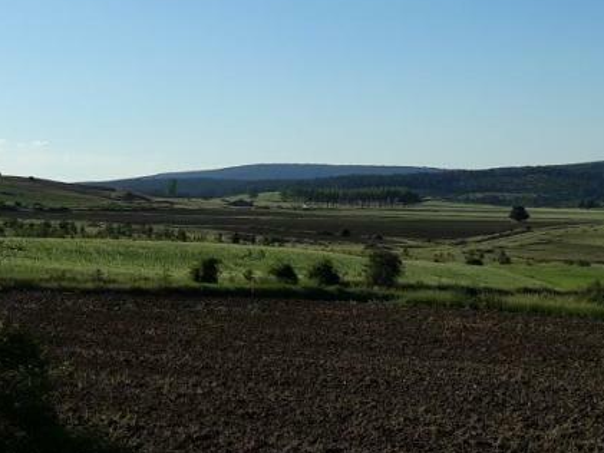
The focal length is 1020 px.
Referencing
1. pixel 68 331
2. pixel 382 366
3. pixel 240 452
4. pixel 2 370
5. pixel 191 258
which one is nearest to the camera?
pixel 2 370

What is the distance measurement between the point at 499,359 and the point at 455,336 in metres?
4.93

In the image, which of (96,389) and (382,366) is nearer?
(96,389)

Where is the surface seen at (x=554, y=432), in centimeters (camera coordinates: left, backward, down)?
(-499, -2007, 403)

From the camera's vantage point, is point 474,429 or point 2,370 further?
point 474,429

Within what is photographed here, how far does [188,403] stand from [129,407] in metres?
1.33

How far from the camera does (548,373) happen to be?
27.6m

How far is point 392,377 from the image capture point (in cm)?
2658

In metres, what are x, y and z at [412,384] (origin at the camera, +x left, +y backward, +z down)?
(-2.79, -25.56, 3.93)

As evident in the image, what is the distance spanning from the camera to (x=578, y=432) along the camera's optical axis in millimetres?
20147

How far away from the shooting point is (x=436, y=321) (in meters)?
38.9

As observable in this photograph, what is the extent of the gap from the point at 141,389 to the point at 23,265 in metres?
31.3

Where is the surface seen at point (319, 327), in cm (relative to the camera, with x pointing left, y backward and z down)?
(-67, -3668, 358)

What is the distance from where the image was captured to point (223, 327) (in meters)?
35.8

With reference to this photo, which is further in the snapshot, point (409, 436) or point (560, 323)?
point (560, 323)

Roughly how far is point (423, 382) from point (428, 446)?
7434mm

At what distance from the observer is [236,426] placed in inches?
793

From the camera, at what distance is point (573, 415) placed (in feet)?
71.5

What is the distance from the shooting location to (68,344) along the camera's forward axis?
3110 cm

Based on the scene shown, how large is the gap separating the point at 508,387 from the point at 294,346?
28.9 ft

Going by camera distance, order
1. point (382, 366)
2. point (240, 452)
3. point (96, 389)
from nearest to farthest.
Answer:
point (240, 452) → point (96, 389) → point (382, 366)

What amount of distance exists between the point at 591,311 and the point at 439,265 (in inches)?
1023

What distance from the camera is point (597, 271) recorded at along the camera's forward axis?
67.8 metres
